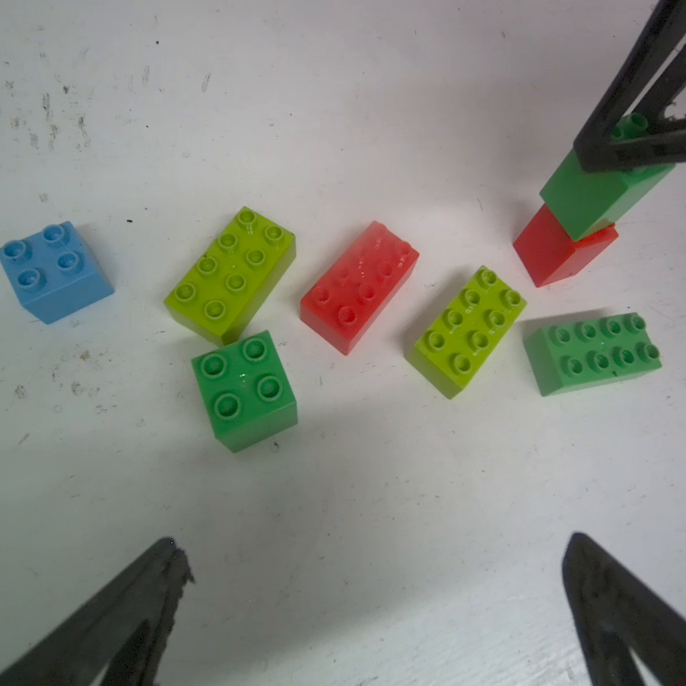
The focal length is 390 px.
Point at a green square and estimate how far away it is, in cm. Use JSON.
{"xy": [245, 389], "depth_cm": 14.8}
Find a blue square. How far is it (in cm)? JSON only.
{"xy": [55, 275], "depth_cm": 17.2}
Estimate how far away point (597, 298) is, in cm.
24.3
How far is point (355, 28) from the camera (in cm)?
30.2
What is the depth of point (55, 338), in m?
0.181
